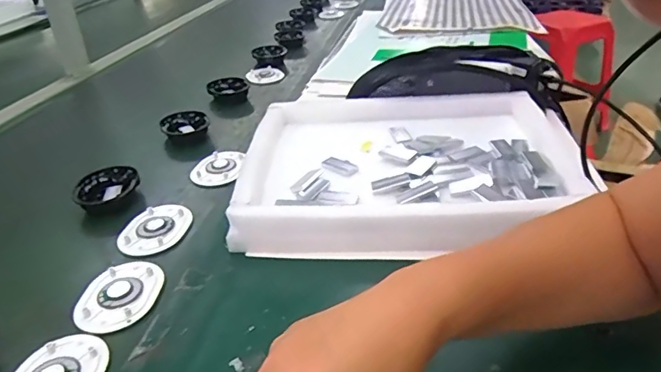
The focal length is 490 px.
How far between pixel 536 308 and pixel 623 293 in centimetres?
6.8

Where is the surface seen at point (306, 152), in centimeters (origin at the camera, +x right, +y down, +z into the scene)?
(-3.1, -4.2, 62.5)

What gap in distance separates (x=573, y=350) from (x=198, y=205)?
0.406m

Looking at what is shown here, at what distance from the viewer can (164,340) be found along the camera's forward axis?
39.8cm

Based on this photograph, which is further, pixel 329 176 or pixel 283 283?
pixel 329 176

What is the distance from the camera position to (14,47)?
4.251ft

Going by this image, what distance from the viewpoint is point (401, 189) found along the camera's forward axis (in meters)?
0.528

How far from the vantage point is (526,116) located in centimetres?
65.6

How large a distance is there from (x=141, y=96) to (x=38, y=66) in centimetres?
24.3

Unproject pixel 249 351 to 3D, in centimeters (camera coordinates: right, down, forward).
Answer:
(-6.3, 12.9, 38.6)

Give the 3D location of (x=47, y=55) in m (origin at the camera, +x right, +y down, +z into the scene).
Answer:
(-0.691, -0.318, 1.191)

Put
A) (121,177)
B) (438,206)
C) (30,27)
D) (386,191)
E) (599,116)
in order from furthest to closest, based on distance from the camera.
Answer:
(599,116)
(30,27)
(121,177)
(386,191)
(438,206)

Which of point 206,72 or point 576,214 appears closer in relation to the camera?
point 576,214

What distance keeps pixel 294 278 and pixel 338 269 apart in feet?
0.136

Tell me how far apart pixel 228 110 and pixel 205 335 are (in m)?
0.506

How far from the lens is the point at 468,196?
0.505 metres

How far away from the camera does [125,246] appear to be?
1.697ft

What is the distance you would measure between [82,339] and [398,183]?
33.1cm

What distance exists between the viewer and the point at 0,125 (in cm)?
82.1

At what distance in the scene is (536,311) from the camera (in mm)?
308

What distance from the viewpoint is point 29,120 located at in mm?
868

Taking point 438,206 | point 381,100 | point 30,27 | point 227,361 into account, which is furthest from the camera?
point 30,27
